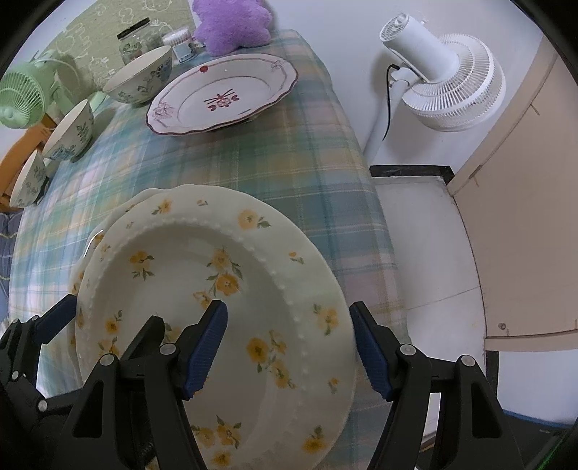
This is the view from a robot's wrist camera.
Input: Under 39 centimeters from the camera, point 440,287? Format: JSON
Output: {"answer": false}
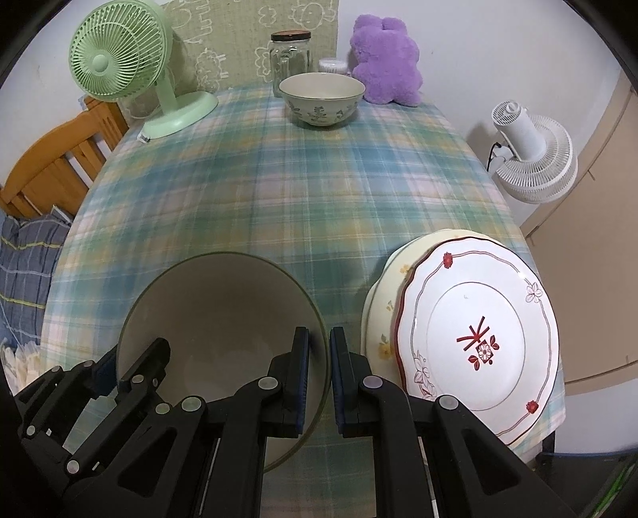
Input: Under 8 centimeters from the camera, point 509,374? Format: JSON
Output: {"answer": false}
